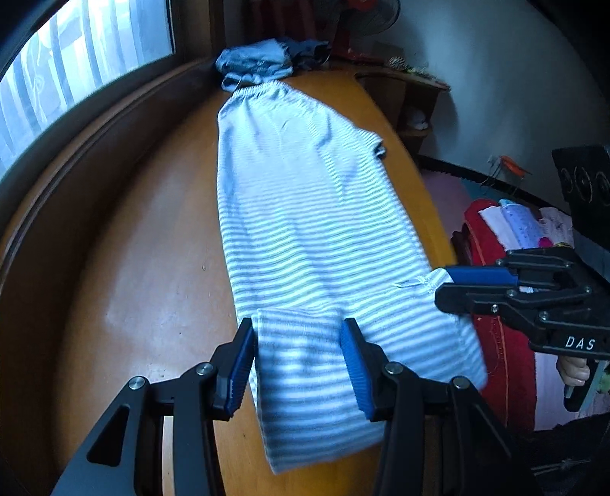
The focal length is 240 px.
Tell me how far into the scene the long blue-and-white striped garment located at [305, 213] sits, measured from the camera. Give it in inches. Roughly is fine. Approximately 11 inches.
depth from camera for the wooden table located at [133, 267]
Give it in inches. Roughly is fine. 9 inches.
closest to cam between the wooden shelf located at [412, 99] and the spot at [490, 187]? Should be the wooden shelf located at [412, 99].
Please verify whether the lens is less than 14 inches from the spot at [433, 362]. Yes.
